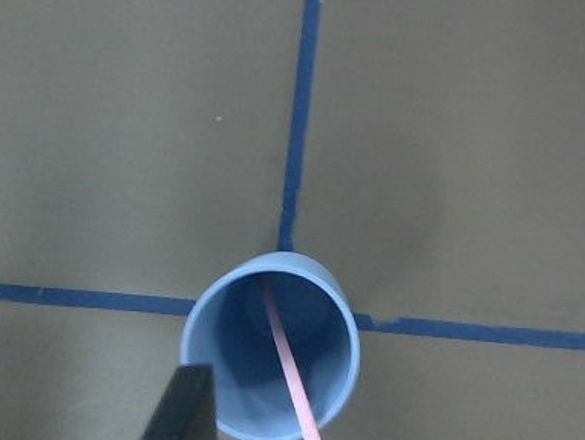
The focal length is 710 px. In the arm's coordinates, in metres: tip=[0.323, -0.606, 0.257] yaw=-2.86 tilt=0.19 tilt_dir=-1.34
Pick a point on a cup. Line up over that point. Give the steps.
Cup: pixel (238, 373)
Going straight down, the gripper lands at: (367, 261)
Offset right in the picture ≈ -0.069 m
Offset up in the picture ≈ -0.050 m
Picture right, in the arm's axes = (cos(yaw), sin(yaw)) = (cos(-2.86), sin(-2.86)) = (-0.961, -0.278)
Picture up, in the arm's axes = (-sin(yaw), cos(yaw)) = (0.278, -0.961)
Move = offset right × picture right + offset up × picture up = -0.069 × (-0.961, -0.278) + (-0.050) × (0.278, -0.961) = (0.052, 0.067) m
Goal = tip + move = (0.323, -0.606) + (0.052, 0.067) = (0.375, -0.539) m
Distance to move = √(0.052² + 0.067²) = 0.085 m
Lined up before moving (within 0.02 m)? 0.085 ≥ 0.02, so no
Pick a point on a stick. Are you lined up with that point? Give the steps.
Stick: pixel (299, 405)
Going straight down, the gripper lands at: (367, 261)
Offset right in the picture ≈ -0.034 m
Offset up in the picture ≈ -0.054 m
Picture right, in the arm's axes = (cos(yaw), sin(yaw)) = (cos(-2.86), sin(-2.86)) = (-0.961, -0.278)
Picture up, in the arm's axes = (-sin(yaw), cos(yaw)) = (0.278, -0.961)
Move = offset right × picture right + offset up × picture up = -0.034 × (-0.961, -0.278) + (-0.054) × (0.278, -0.961) = (0.018, 0.061) m
Goal = tip + move = (0.323, -0.606) + (0.018, 0.061) = (0.341, -0.545) m
Distance to move = √(0.018² + 0.061²) = 0.064 m
Lined up (within 0.02 m)? 0.064 ≥ 0.02, so no
